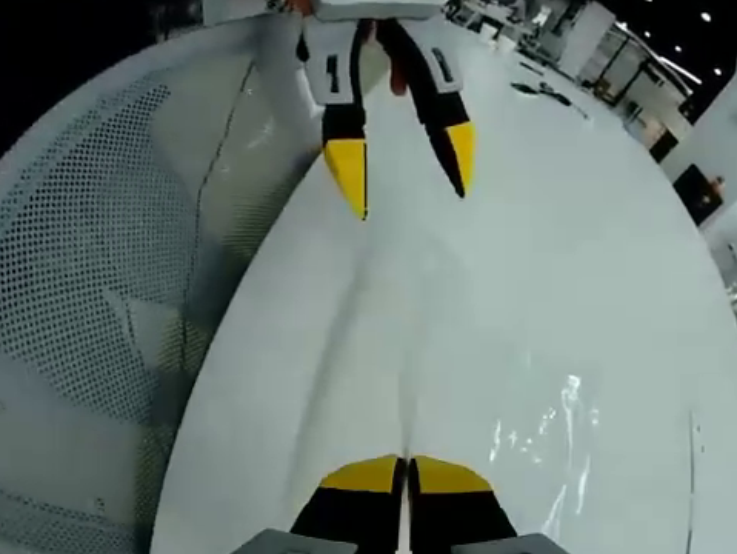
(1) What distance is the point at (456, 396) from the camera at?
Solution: 21.2 cm
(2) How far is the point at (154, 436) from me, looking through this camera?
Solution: 15.7 cm
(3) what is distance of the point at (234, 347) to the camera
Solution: 19.6 cm
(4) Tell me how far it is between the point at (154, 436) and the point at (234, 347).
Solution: 8.5 cm
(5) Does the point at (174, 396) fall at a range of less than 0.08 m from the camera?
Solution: No
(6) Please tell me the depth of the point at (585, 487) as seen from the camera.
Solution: 18.5 cm
